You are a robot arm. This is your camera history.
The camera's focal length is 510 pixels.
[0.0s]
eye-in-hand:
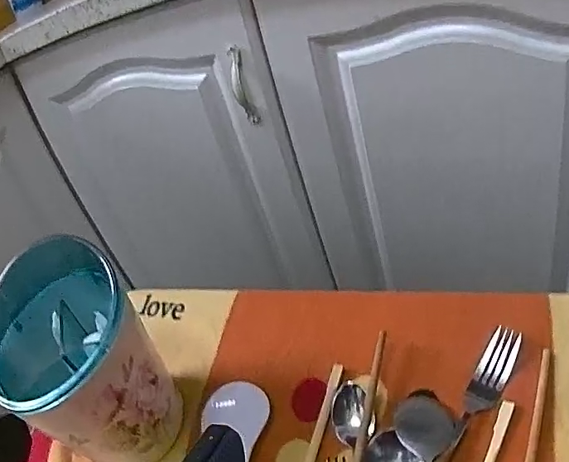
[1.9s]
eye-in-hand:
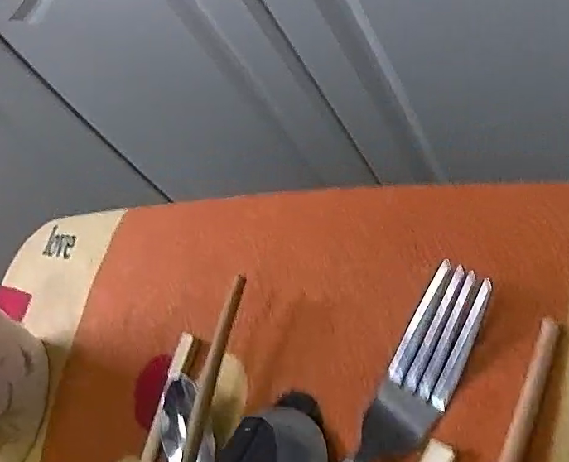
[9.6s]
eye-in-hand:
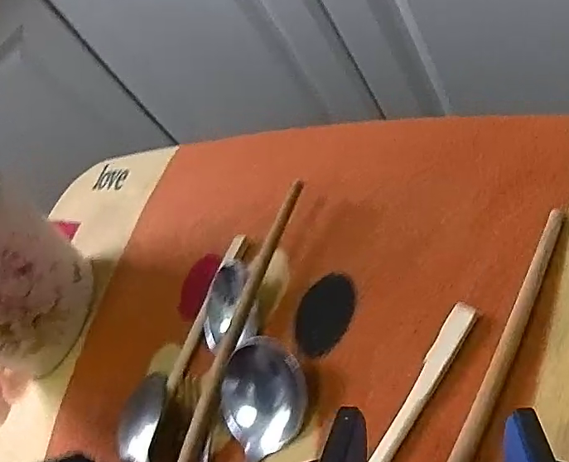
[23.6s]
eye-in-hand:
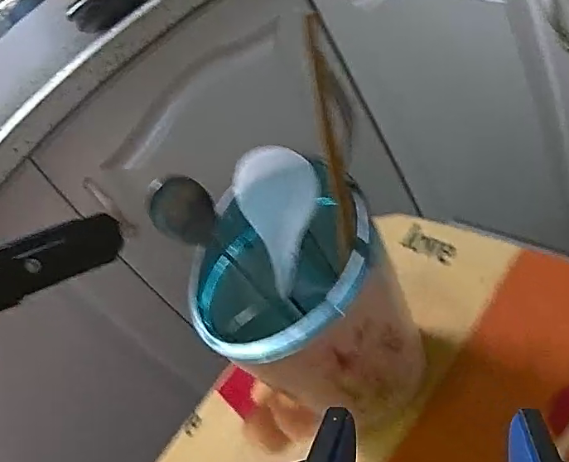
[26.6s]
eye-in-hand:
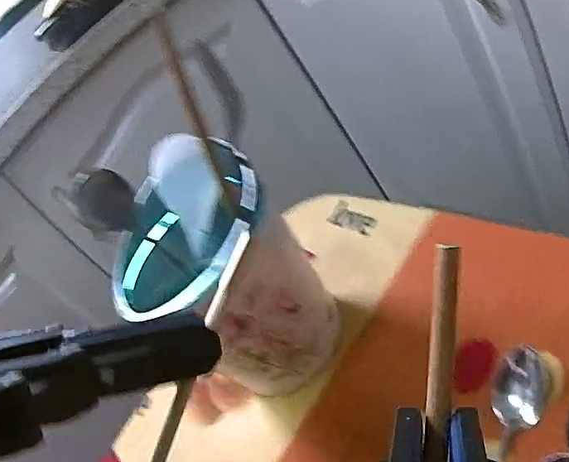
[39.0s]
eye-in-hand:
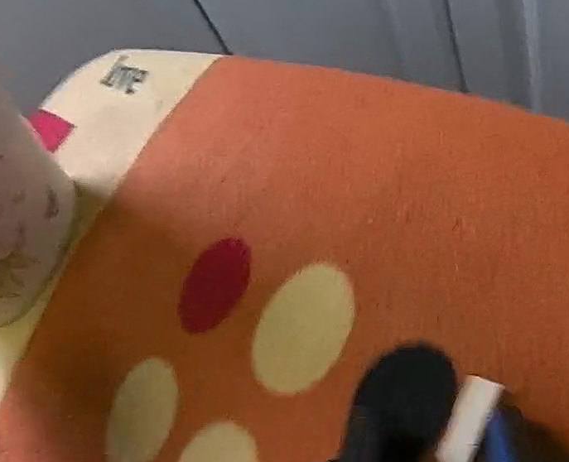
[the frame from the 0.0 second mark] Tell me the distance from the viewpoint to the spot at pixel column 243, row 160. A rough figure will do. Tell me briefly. Close to 72 centimetres.
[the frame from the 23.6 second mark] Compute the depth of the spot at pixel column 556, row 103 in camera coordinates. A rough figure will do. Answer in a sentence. The spot at pixel column 556, row 103 sits about 55 centimetres away.
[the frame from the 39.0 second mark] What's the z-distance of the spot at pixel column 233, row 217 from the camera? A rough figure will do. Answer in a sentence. Its depth is about 20 centimetres.
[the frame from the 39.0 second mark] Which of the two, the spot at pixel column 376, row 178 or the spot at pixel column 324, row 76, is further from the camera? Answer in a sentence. The spot at pixel column 324, row 76, it's more distant.
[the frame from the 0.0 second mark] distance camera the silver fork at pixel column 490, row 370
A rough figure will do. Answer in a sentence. Its depth is about 32 centimetres.
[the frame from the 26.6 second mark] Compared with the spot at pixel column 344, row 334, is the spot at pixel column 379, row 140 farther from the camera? yes
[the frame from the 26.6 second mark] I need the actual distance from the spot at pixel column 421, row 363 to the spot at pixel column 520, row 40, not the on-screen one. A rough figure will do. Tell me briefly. About 40 centimetres.
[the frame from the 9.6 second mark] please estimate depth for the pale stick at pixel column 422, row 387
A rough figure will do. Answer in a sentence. It's about 16 centimetres away.
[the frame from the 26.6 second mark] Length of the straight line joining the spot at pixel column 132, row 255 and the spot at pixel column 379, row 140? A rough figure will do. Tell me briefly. approx 63 centimetres
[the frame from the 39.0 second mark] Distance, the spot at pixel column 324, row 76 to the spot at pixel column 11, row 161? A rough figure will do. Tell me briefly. approx 15 centimetres
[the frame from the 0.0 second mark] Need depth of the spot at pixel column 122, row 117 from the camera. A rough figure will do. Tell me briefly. 74 centimetres from the camera.
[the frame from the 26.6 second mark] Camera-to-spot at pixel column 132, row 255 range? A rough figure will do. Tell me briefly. Around 35 centimetres.
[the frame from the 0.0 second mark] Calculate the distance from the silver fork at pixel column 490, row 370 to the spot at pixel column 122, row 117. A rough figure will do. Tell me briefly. Roughly 63 centimetres.
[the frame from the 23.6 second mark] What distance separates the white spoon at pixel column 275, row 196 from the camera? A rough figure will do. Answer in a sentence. It's roughly 32 centimetres from the lens.
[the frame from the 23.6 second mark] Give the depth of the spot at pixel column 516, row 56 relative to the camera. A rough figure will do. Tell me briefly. Depth: 55 centimetres.
